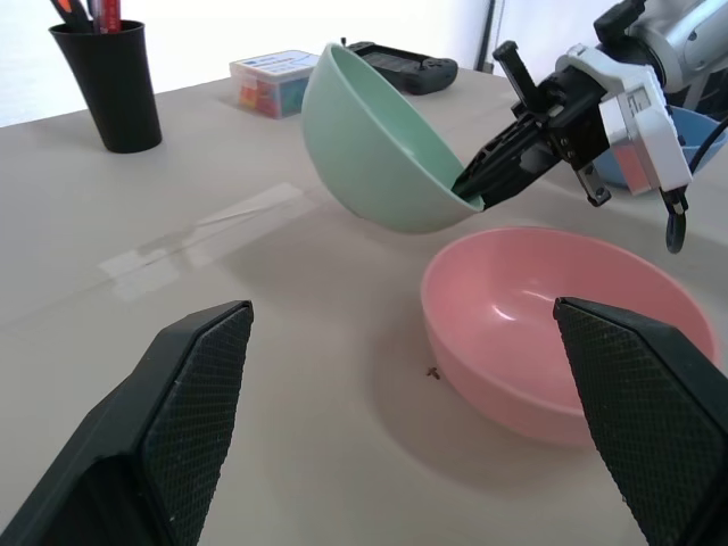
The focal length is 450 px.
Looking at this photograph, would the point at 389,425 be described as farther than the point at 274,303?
No

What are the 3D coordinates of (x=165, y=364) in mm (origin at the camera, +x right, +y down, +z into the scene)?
(-31, 14, 69)

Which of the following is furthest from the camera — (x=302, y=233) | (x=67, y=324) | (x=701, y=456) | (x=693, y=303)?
(x=302, y=233)

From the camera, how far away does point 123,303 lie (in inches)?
12.27

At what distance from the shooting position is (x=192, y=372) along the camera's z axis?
0.070 metres

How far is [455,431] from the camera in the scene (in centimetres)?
22.4

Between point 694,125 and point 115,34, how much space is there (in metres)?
0.574

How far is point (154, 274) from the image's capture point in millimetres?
338

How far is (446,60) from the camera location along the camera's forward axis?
727 millimetres

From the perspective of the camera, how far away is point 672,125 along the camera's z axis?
0.739ft

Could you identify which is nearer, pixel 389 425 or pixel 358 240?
pixel 389 425

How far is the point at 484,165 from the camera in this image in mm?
293

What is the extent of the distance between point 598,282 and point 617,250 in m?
0.022

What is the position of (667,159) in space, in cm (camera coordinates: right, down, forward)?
(16.0, -6.2, 23.2)

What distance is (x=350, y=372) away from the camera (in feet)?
0.836

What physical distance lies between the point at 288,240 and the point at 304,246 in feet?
0.057

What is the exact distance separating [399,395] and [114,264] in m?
0.252

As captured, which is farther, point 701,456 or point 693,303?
point 693,303

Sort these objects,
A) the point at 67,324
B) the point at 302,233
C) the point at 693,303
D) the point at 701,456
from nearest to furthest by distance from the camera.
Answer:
the point at 701,456
the point at 693,303
the point at 67,324
the point at 302,233

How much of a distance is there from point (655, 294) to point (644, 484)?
8.36 inches

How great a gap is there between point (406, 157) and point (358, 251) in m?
0.125

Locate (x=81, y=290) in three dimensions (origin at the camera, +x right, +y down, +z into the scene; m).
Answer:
(-0.206, 0.010, 0.324)

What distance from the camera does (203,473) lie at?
7.3cm
